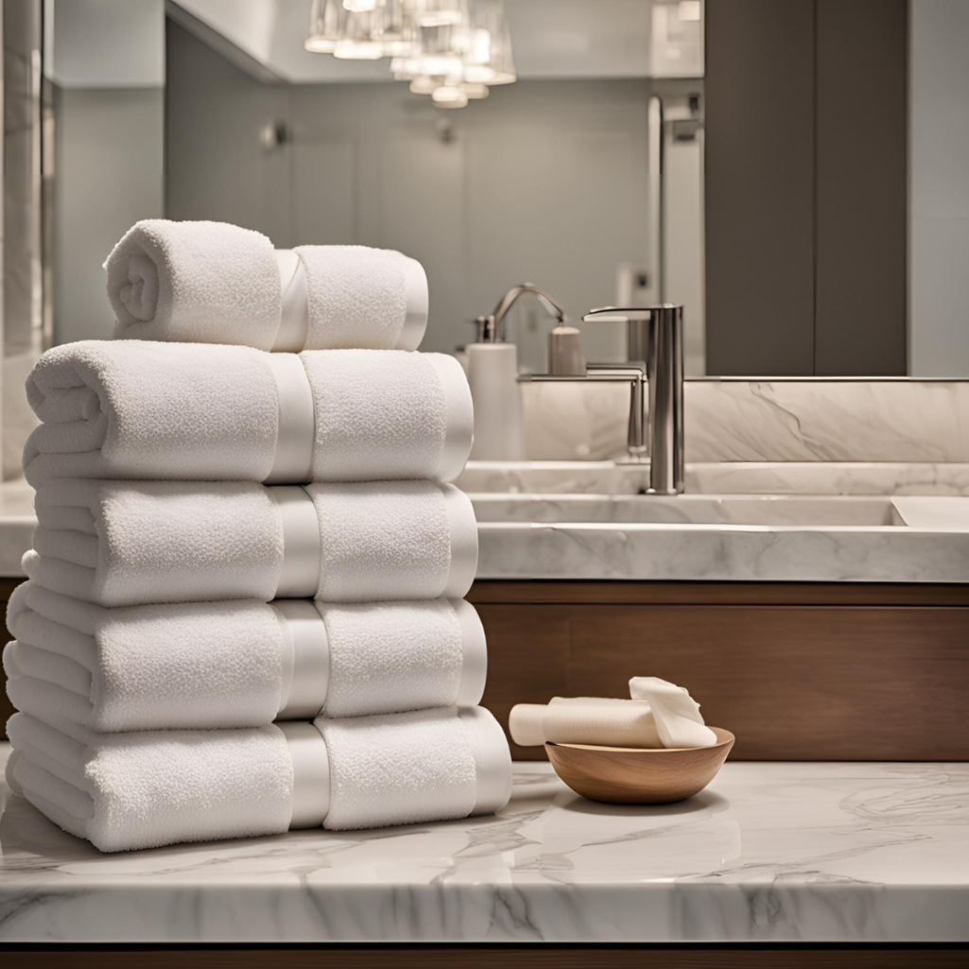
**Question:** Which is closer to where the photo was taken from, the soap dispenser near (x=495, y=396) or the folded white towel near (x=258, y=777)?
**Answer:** the folded white towel

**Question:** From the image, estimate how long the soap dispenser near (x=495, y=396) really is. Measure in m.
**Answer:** roughly 0.16 metres

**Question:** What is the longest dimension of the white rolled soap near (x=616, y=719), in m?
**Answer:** roughly 0.14 metres

